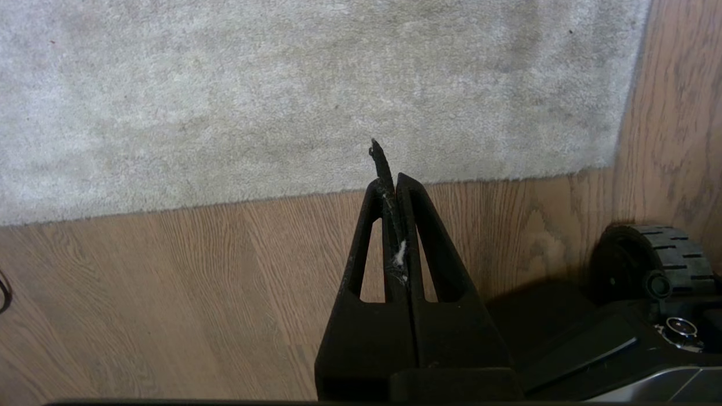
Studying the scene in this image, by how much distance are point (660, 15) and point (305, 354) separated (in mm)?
672

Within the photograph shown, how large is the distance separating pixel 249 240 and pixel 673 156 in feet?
1.89

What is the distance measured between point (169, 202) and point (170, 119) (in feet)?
0.40

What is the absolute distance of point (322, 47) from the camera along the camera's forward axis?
413 millimetres

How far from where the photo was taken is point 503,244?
538mm

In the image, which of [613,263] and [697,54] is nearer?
[697,54]

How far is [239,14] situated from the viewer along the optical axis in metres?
0.40

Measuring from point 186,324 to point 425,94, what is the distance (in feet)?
1.73

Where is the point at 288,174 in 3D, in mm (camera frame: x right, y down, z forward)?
(-93, -38, 486)

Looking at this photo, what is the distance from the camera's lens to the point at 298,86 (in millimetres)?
433

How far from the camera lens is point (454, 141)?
456 millimetres

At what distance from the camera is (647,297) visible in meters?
0.43

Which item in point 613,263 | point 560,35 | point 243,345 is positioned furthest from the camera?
point 243,345

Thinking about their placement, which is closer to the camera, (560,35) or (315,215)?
(560,35)

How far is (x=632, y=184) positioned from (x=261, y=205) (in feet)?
1.63

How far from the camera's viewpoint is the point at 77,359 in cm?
67.7

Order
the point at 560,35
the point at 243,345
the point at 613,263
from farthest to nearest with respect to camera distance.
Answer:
the point at 243,345, the point at 613,263, the point at 560,35

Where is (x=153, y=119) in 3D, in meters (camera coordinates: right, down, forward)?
(-0.253, -0.103, 0.458)

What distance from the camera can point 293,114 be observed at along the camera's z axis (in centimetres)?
44.9

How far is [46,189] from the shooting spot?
51.1 cm

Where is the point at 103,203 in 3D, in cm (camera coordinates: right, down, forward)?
(-35.6, 0.0, 51.9)

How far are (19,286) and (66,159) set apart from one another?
0.28 m

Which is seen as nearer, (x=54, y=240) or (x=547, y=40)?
(x=547, y=40)
